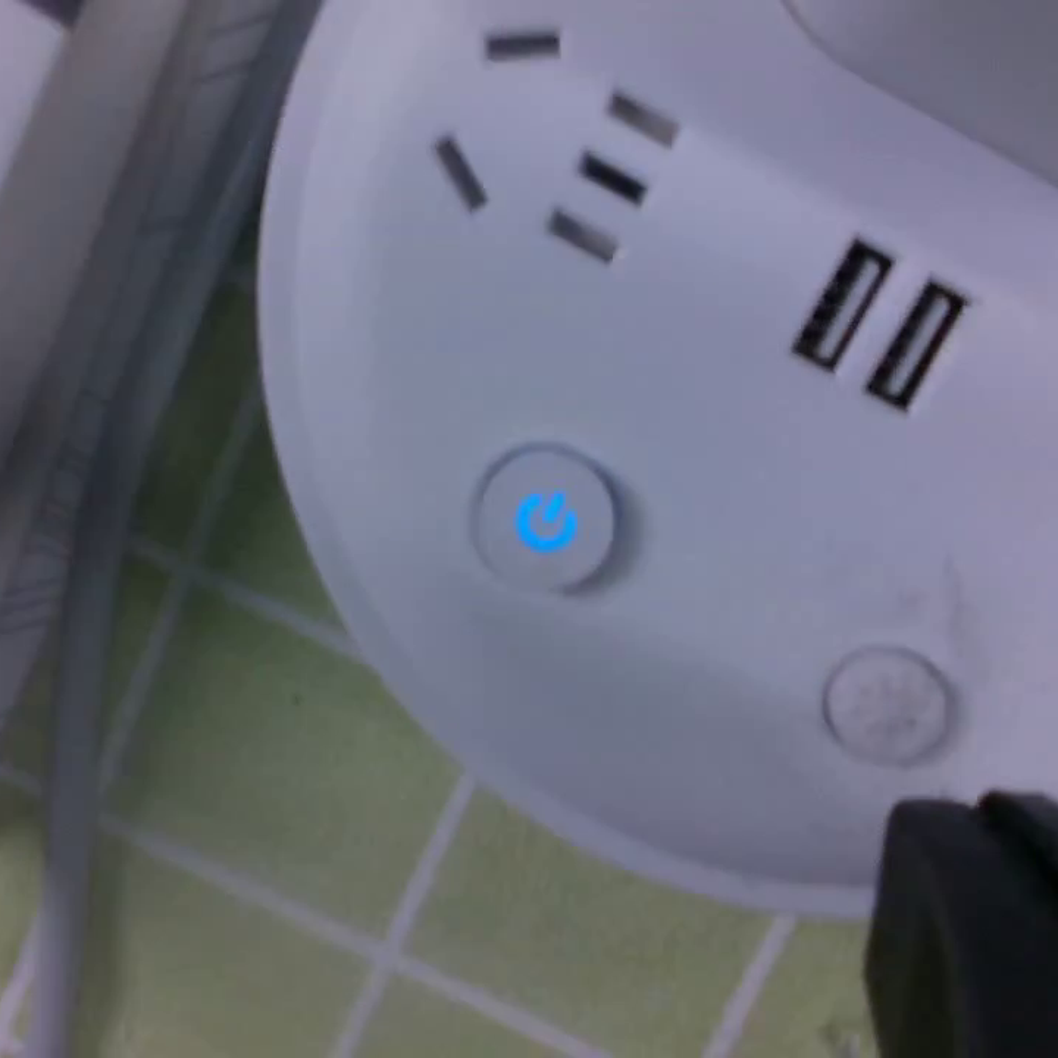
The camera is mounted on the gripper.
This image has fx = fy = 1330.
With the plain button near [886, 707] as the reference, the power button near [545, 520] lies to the left in the picture.
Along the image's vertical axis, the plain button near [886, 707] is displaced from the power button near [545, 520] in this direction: down.
